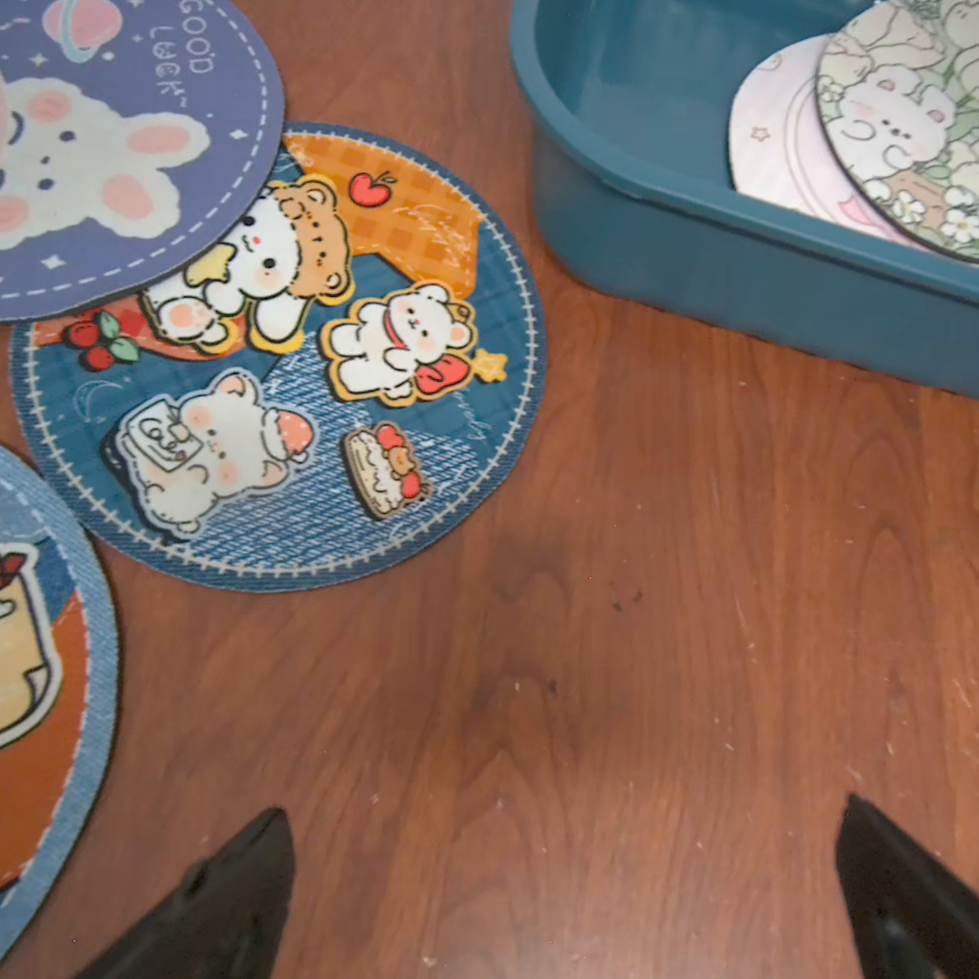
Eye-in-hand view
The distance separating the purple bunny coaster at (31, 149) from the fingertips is 28.7 centimeters.
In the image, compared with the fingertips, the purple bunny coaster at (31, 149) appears higher.
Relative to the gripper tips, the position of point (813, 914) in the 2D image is lower.
